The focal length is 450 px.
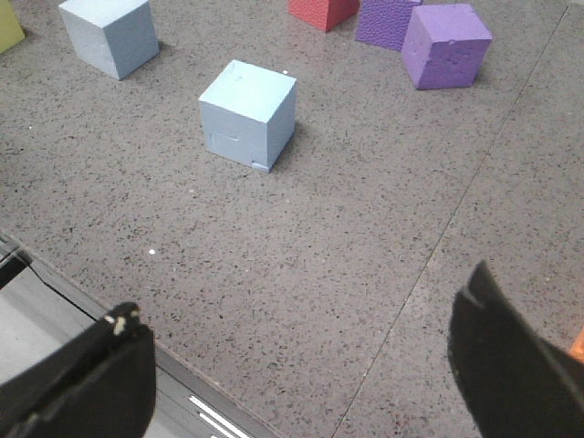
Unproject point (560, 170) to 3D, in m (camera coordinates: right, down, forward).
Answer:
(0.245, -0.034, 0.409)

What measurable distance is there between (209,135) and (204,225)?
82 mm

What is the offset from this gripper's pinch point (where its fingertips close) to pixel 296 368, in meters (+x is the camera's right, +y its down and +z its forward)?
(0.002, 0.072, 0.177)

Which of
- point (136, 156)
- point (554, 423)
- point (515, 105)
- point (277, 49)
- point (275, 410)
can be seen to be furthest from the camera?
point (277, 49)

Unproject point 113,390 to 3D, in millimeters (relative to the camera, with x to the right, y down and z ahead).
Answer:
(-37, 38, 96)

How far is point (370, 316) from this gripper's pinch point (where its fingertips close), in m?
0.212

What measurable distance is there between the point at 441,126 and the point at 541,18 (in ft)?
0.859

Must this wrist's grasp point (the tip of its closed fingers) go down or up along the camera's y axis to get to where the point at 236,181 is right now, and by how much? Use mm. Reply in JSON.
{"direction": "up", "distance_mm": 55}

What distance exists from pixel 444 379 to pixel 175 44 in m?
0.420

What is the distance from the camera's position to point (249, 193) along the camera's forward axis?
376 mm

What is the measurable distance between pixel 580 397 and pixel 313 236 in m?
0.287

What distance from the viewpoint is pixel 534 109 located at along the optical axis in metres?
0.458

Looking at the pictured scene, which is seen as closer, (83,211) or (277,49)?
(83,211)

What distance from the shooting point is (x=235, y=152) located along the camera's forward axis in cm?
38.7

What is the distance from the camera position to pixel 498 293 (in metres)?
0.129

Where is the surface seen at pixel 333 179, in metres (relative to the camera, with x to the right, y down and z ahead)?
(0.039, -0.025, 0.390)

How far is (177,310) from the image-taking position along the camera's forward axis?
31.3 centimetres

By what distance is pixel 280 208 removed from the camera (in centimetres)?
36.9

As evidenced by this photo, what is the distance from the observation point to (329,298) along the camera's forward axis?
1.060ft

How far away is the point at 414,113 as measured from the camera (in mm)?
446

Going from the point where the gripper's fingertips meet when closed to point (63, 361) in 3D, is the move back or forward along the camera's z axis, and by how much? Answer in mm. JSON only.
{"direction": "back", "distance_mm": 32}

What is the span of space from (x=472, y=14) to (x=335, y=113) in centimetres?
16.8

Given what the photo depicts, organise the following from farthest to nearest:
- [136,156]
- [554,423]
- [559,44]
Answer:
[559,44] → [136,156] → [554,423]

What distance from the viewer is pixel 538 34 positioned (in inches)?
21.32

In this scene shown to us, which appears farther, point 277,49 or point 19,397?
point 277,49

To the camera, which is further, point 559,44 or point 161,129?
point 559,44

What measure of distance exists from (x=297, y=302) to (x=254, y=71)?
0.195 metres
